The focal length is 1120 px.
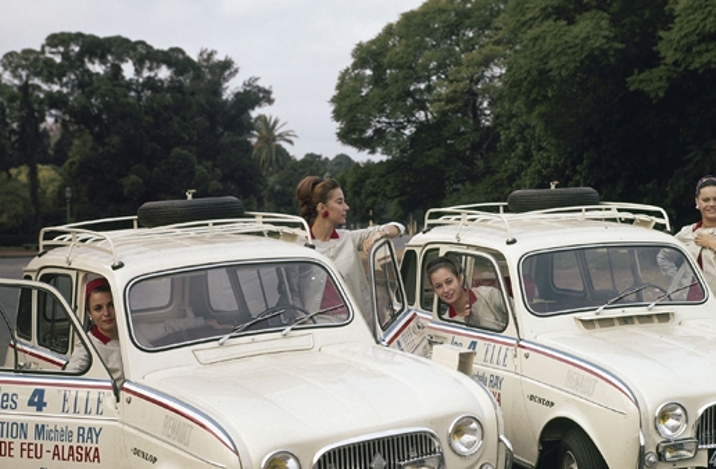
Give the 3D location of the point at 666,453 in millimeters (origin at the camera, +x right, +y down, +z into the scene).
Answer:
(1695, 1199, 6046)

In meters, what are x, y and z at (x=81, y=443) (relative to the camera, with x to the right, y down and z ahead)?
(-1.48, 1.12, 6.03)

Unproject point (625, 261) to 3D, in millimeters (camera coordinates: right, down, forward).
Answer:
(1904, 192, 7909)

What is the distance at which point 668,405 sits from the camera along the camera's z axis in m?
6.09

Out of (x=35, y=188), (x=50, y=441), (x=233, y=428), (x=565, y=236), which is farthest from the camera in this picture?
(x=35, y=188)

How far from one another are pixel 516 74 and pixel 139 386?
28.2m

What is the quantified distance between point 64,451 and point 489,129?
160 ft

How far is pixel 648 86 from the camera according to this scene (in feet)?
102

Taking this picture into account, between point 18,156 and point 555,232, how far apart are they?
7430 cm

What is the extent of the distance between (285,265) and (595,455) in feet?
7.22

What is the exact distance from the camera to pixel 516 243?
774 centimetres

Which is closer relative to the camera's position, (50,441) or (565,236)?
(50,441)

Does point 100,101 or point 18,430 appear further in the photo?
point 100,101

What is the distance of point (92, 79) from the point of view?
75989 mm

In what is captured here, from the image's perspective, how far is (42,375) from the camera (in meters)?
6.28

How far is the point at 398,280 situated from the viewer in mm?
7937

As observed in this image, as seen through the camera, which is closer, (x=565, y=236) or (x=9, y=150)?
(x=565, y=236)

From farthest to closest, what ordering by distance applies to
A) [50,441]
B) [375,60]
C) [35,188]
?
[35,188]
[375,60]
[50,441]

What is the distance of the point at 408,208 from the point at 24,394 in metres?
50.4

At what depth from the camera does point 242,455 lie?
4987 mm

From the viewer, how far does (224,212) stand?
344 inches

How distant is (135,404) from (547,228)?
140 inches

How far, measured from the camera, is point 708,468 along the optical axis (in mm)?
6136
